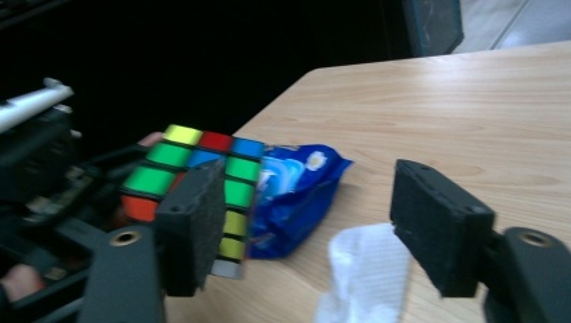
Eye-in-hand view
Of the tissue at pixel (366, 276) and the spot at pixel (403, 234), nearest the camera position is the spot at pixel (403, 234).
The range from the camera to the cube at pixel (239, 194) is 14.7 centimetres.
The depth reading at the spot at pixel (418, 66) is 46.7 centimetres.
